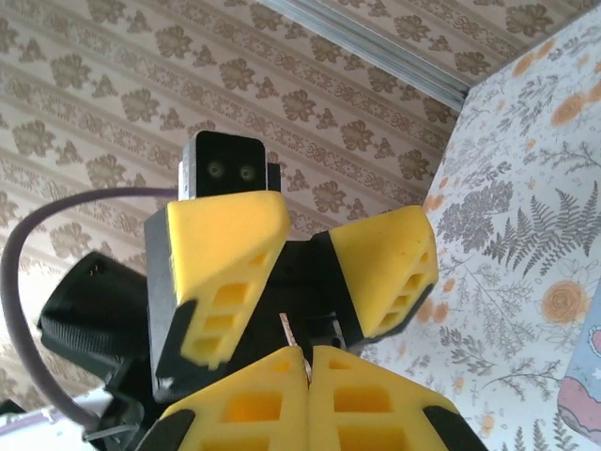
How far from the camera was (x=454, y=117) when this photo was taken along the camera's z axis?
798 millimetres

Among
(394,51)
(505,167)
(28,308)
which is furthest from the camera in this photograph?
(394,51)

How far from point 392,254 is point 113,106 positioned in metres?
0.705

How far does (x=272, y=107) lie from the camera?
738 millimetres

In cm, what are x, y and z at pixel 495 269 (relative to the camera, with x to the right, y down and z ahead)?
(22.1, 5.1, 42.0)

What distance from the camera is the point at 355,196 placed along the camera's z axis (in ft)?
2.489

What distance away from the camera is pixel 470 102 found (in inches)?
26.94

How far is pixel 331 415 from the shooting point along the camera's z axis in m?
0.062

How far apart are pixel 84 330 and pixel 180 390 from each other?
0.364 feet

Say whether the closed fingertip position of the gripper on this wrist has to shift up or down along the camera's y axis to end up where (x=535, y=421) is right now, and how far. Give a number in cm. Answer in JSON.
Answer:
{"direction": "down", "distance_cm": 12.4}

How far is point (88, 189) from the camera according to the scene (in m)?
0.676

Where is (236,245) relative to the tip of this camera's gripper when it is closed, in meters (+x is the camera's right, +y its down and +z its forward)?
(-0.020, -0.030, 0.009)

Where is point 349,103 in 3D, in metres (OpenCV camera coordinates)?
(0.097, -0.253, 0.763)

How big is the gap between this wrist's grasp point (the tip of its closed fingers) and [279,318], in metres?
0.084

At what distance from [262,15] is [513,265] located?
2.163 feet

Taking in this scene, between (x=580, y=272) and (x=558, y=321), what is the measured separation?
4.7 cm

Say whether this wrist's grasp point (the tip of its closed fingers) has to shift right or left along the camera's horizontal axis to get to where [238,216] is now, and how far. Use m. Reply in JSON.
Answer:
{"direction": "left", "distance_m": 0.020}

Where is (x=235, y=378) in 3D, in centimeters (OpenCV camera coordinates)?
(-1.4, 3.1, 7.4)

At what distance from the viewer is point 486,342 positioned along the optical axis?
0.382 metres

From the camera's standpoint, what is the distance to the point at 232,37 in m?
0.728

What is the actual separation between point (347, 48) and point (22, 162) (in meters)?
0.663

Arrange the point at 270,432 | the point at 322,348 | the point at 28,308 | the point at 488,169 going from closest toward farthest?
the point at 270,432 < the point at 322,348 < the point at 488,169 < the point at 28,308

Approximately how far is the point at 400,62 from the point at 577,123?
43.9cm

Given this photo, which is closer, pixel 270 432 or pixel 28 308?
pixel 270 432

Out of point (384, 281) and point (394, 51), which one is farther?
point (394, 51)

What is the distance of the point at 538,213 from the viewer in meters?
0.394
